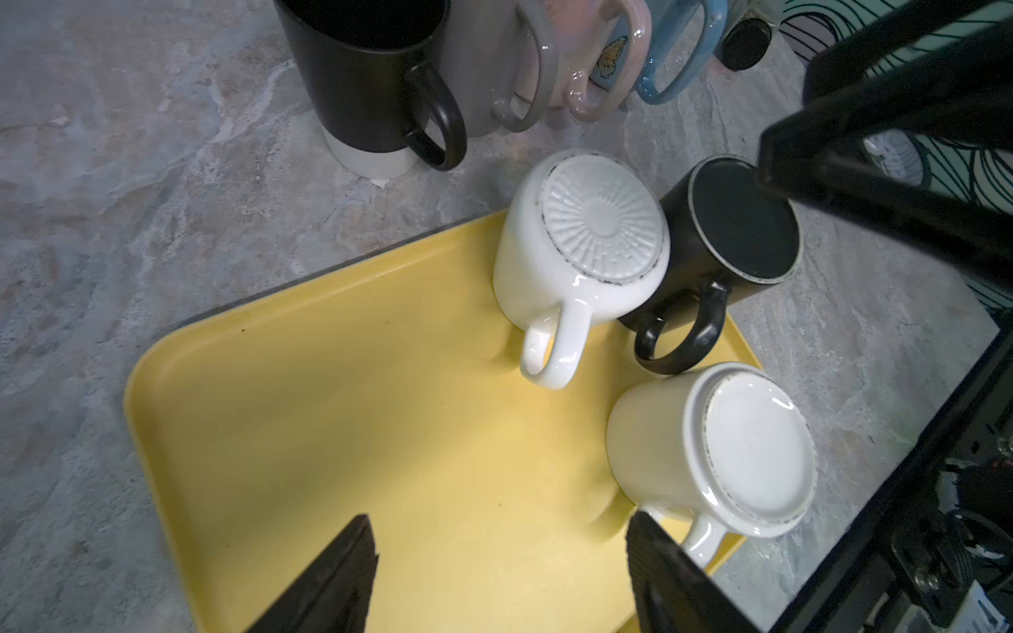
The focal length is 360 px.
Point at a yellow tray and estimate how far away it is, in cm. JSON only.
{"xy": [343, 399], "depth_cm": 21.4}
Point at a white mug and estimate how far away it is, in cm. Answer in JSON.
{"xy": [582, 258], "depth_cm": 17.9}
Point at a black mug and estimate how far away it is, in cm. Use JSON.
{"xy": [733, 227], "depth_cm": 19.9}
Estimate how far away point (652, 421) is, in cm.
20.7
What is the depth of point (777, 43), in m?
0.453
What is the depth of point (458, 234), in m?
0.255
